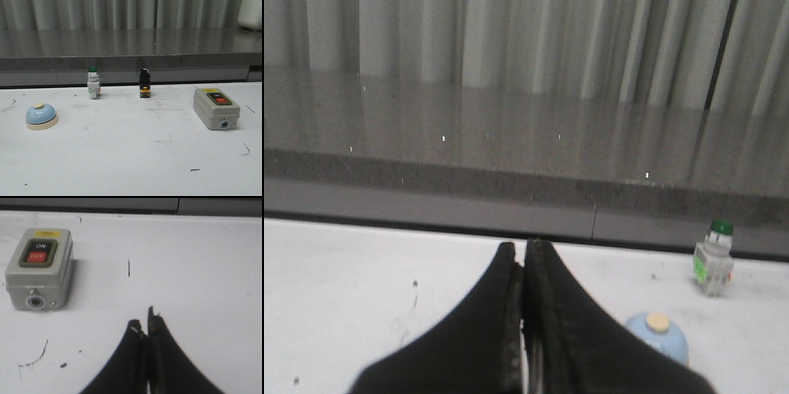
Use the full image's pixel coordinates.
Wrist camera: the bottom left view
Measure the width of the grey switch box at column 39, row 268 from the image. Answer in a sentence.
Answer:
The grey switch box at column 39, row 268 is approximately 78 mm in width.
